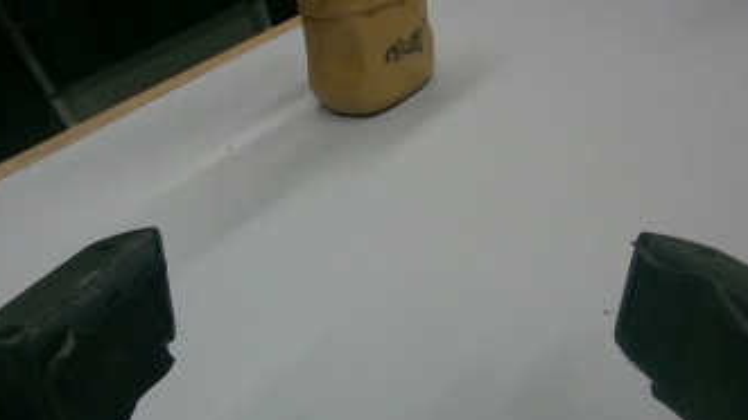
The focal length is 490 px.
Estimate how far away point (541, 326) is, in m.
0.17
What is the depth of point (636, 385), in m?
0.15
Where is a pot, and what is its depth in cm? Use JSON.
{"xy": [367, 53], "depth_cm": 28.2}
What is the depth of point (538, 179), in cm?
22.9
